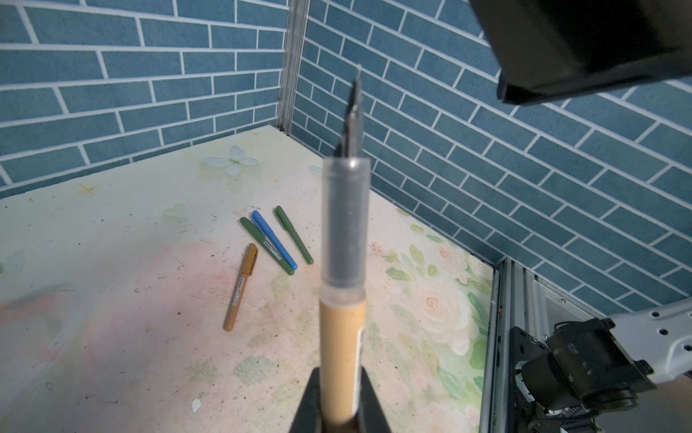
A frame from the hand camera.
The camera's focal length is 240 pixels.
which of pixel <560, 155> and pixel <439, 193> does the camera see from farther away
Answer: pixel <439, 193>
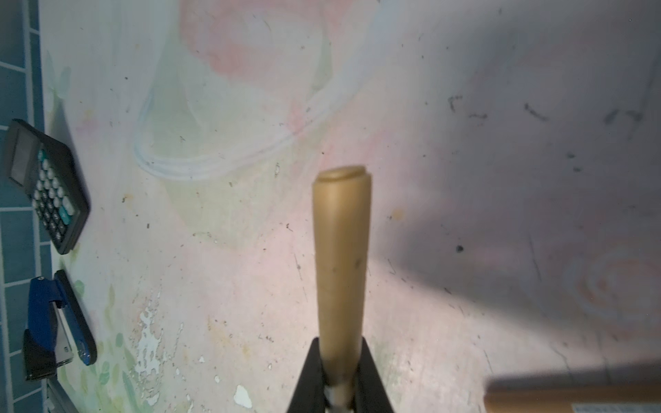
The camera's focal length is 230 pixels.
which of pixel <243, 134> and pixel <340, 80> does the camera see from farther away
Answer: pixel <243, 134>
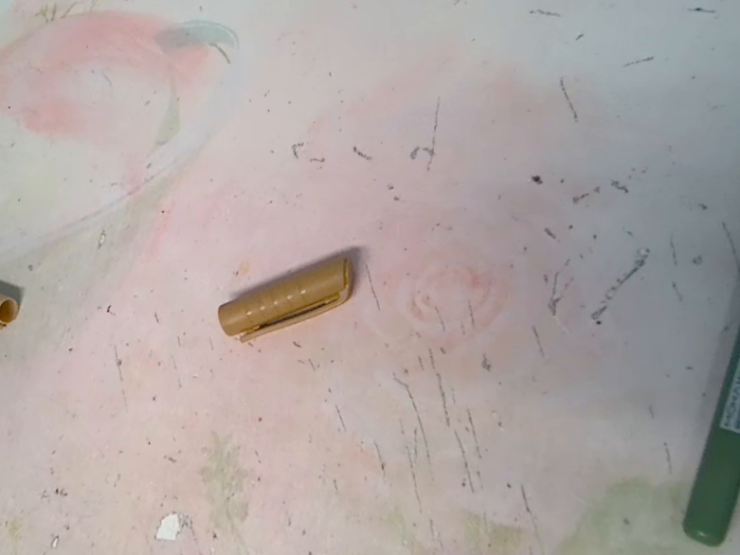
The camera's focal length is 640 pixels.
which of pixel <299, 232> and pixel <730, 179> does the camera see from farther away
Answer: pixel <299, 232>
